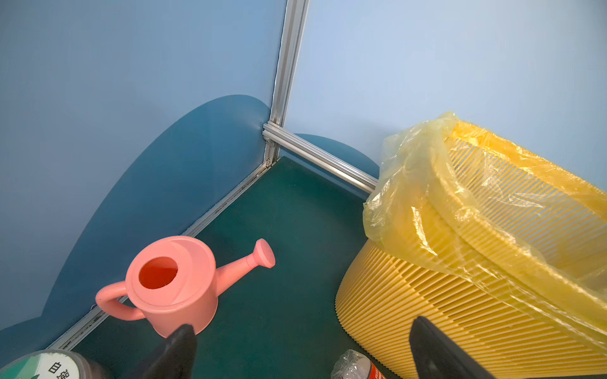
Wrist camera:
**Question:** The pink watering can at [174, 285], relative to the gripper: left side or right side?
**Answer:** Left

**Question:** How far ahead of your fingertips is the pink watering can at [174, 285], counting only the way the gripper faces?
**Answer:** Around 11.9 cm

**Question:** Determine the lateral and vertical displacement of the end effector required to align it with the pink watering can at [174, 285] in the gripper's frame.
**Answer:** Left by 13.8 cm / down by 9.1 cm

